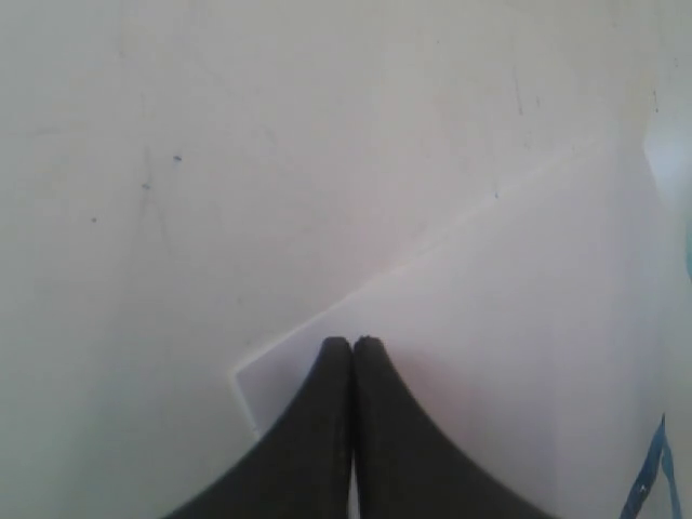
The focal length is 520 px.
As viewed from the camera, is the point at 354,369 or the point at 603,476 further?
the point at 603,476

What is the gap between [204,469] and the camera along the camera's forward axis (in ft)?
0.309

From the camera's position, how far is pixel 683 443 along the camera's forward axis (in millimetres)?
193

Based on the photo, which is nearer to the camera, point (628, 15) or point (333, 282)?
point (333, 282)

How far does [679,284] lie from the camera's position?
0.204 m

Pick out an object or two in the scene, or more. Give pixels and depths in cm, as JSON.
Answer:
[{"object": "paper", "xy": [519, 325], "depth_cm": 14.8}]

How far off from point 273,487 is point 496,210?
106 mm

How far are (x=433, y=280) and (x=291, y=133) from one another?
0.052m

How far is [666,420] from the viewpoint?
0.187 m

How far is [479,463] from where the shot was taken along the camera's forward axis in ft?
0.433

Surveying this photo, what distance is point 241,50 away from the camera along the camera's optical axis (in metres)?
0.107

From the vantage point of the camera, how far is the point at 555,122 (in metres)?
0.168

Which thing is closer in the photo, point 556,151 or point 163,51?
point 163,51

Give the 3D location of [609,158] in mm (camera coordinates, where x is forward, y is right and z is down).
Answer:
(184, 95, -27)

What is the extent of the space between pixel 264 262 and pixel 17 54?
54 millimetres

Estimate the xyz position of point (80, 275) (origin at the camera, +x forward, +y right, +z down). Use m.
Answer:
(0.087, -0.042, 0.006)

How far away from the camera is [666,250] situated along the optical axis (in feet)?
0.658

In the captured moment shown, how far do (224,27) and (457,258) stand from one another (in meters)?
0.079
